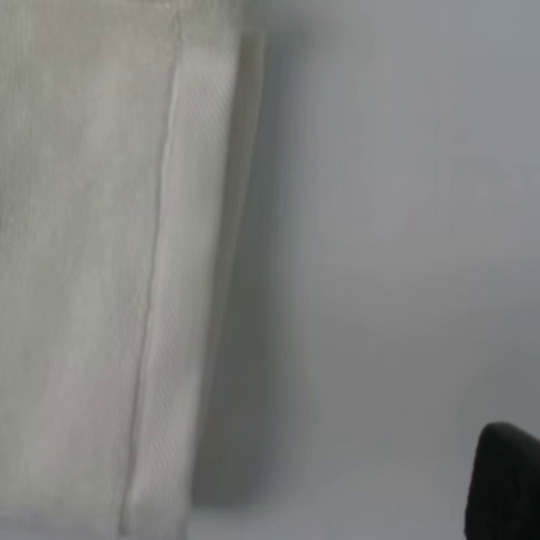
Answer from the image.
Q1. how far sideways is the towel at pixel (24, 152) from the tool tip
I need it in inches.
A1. 1.9 inches to the left

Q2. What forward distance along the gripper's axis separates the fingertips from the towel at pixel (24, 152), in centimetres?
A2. ~10.8 centimetres

